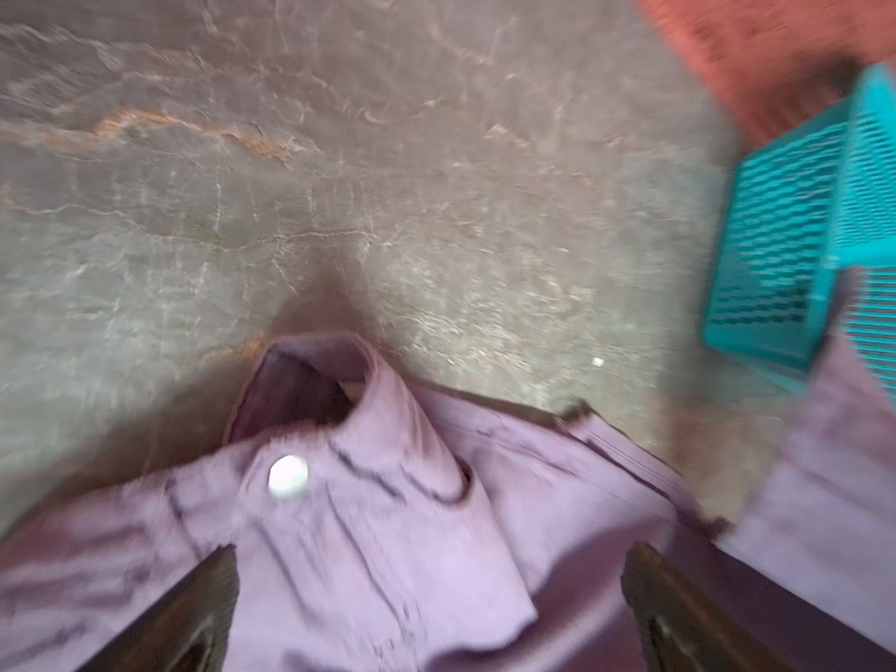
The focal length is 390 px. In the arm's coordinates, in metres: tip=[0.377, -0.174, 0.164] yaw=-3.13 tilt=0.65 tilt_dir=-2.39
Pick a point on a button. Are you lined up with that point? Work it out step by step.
Button: at (288, 476)
Spot straight below the gripper: (347, 470)
Offset right in the picture ≈ -0.019 m
Offset up in the picture ≈ -0.006 m
Picture right, in the arm's axes = (cos(yaw), sin(yaw)) = (cos(-3.13), sin(-3.13)) = (-1.000, -0.012)
Picture up, in the arm's axes = (-sin(yaw), cos(yaw)) = (0.012, -1.000)
Move = offset right * picture right + offset up * picture up = -0.019 * (-1.000, -0.012) + (-0.006) * (0.012, -1.000) = (0.019, 0.006) m
Goal = tip + move = (0.377, -0.174) + (0.019, 0.006) = (0.396, -0.168) m
Length of the move = sqrt(0.019^2 + 0.006^2) = 0.01992 m
Lined up (within 0.02 m)? 0.01992 < 0.02, so yes
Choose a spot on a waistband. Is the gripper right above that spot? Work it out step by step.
Waistband: at (300, 383)
Spot straight below the gripper: (347, 470)
Offset right in the picture ≈ -0.005 m
Offset up in the picture ≈ 0.024 m
Picture right, in the arm's axes = (cos(yaw), sin(yaw)) = (cos(-3.13), sin(-3.13)) = (-1.000, -0.012)
Picture up, in the arm's axes = (-sin(yaw), cos(yaw)) = (0.012, -1.000)
Move = offset right * picture right + offset up * picture up = -0.005 * (-1.000, -0.012) + 0.024 * (0.012, -1.000) = (0.005, -0.024) m
Goal = tip + move = (0.377, -0.174) + (0.005, -0.024) = (0.382, -0.198) m
Length of the move = sqrt(0.005^2 + (-0.024)^2) = 0.025 m
Lined up (within 0.02 m)? 0.025 >= 0.02, so no
